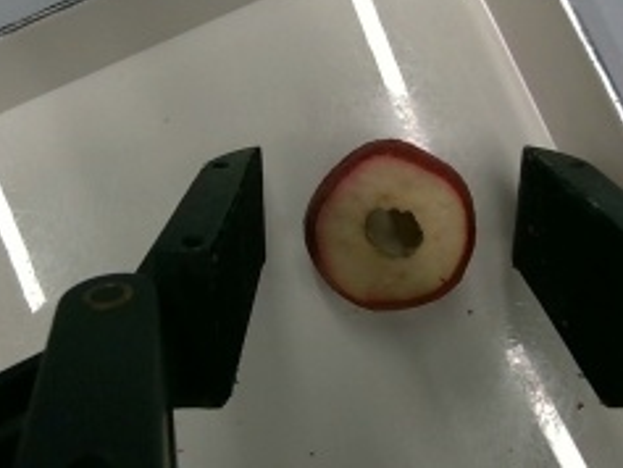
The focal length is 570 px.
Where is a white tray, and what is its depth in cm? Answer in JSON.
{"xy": [364, 19], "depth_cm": 12.4}
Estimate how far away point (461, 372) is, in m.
0.11
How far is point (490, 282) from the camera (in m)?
0.12
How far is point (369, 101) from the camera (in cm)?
12.2
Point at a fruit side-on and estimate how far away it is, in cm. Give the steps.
Pixel: (390, 224)
Opposite edges: (318, 186), (464, 269)
Size in pixels = sqrt((464 - 318)^2 + (269 - 186)^2) = 168 px
Physical size ≈ 2.9 cm
Distance from the camera = focal length * physical size / size in pixels = 570 * 2.9 / 168 = 9.8 cm
